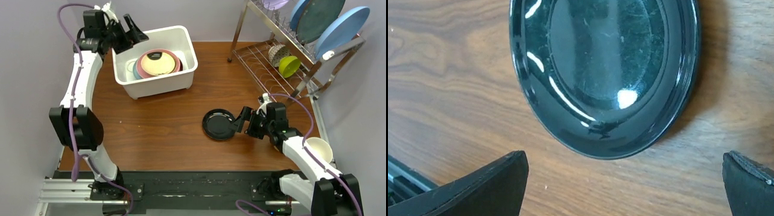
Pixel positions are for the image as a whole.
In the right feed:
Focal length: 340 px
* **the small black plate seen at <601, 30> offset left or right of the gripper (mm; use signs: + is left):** 14
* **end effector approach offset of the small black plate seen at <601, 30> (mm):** 97
